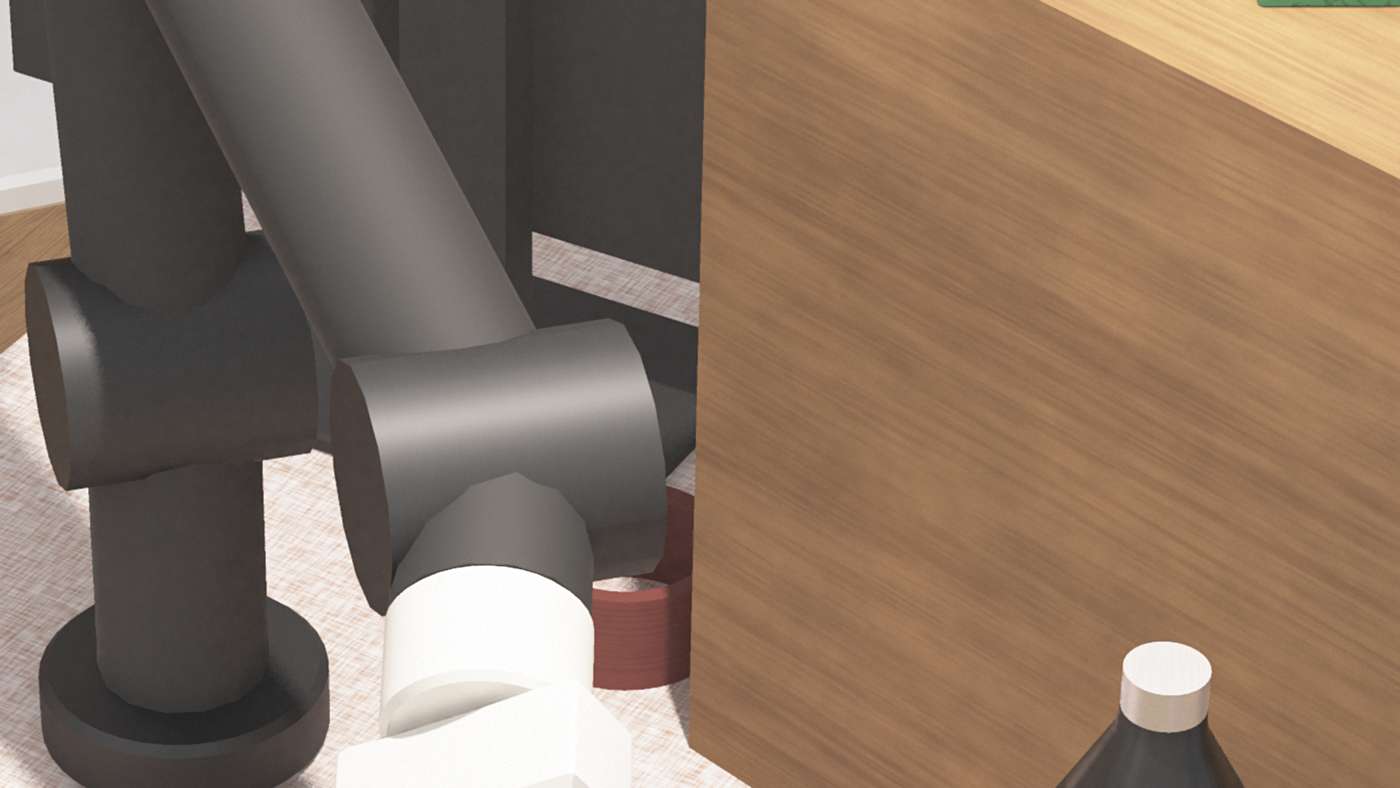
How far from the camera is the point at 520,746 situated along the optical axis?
176.9 centimetres

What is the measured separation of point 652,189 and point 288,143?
43.7 cm

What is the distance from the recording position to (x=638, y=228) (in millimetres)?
2342

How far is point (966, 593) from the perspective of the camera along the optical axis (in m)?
2.039

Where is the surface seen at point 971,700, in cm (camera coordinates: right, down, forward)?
(10.9, 12.3, 206.3)

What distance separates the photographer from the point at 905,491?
2042 mm

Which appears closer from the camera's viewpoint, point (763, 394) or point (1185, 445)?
point (1185, 445)

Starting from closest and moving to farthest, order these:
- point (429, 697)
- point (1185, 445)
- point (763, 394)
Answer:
point (429, 697)
point (1185, 445)
point (763, 394)

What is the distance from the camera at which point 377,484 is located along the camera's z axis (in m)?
1.837

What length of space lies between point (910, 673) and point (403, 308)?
12.62 inches

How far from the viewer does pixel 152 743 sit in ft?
7.078

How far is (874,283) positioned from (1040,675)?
16.8cm

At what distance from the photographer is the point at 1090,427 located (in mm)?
1945

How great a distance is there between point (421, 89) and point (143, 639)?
314 millimetres

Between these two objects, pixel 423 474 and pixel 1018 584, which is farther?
pixel 1018 584

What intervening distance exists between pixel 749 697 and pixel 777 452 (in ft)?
0.433

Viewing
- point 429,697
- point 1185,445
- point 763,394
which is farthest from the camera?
point 763,394

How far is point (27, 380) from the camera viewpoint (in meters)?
2.441

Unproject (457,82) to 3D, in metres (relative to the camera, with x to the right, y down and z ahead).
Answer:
(-0.109, -0.140, 2.315)

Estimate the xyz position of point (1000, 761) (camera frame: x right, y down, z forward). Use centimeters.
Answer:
(12.0, 14.7, 206.5)

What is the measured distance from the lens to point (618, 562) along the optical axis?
1.868 meters

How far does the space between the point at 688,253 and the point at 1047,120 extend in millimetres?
461

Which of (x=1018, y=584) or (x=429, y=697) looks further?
(x=1018, y=584)
